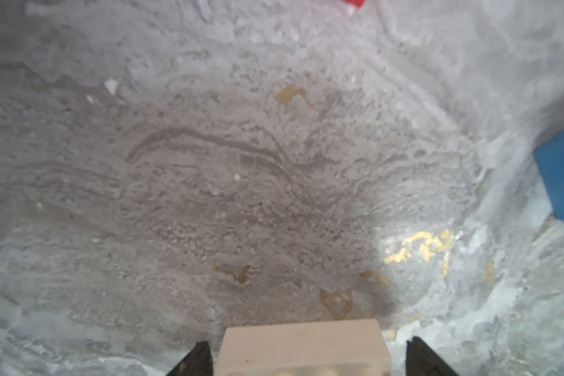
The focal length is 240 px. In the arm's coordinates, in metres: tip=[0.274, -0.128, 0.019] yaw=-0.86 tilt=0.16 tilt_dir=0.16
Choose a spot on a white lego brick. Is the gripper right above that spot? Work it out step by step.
White lego brick: at (303, 364)
Spot straight below the gripper: (309, 348)
Offset right in the image ≈ -0.003 m
Offset up in the image ≈ 0.008 m, ignoring height (the point only appears below the landing spot because of the viewpoint)
Image right, in the arm's axes = (cos(yaw), sin(yaw)) = (cos(-0.86), sin(-0.86)) = (0.652, -0.758)
Image up, in the arm's axes = (-sin(yaw), cos(yaw)) = (0.758, 0.652)
Move = offset right * image right + offset up * image up = -0.003 * (0.652, -0.758) + 0.008 * (0.758, 0.652) = (0.004, 0.007) m
Target = tip + move = (0.274, -0.128) + (0.004, 0.007) = (0.278, -0.121) m
Length of the move = sqrt(0.004^2 + 0.007^2) = 0.008 m
Lined up (within 0.02 m)? 0.008 < 0.02, so yes
